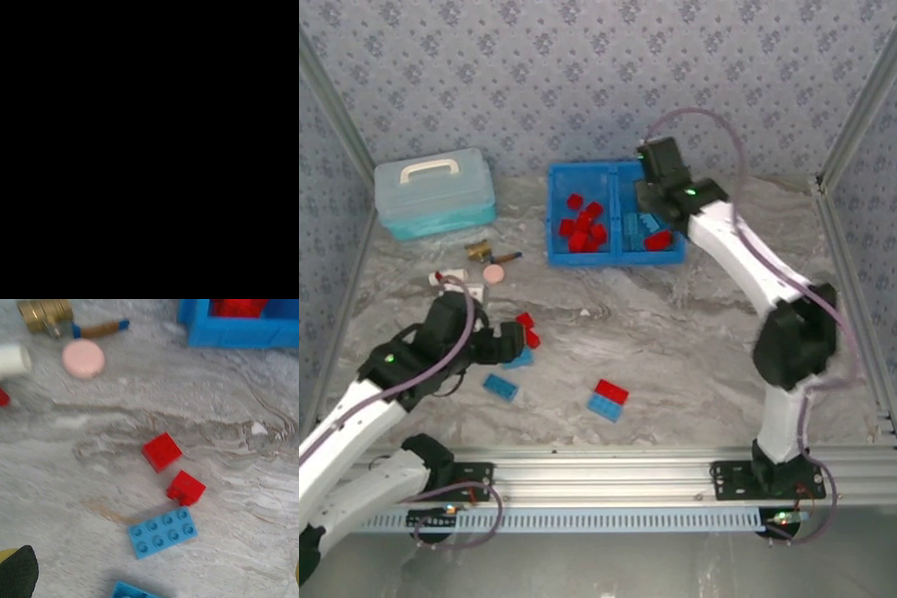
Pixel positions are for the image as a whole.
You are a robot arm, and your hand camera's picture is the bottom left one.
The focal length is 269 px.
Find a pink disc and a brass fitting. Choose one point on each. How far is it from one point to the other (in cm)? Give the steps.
Pink disc: at (83, 358), depth ≈ 31.0 cm
Brass fitting: at (45, 314), depth ≈ 30.9 cm
Gap across the image ≈ 6.9 cm
Depth gap = 31.0 − 30.9 = 0.1 cm
Total distance = √(gap across the image² + depth gap²) = √(6.9² + 0.1²) = 6.9 cm
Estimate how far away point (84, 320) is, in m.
0.35
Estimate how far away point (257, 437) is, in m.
0.33
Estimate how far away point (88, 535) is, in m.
0.27
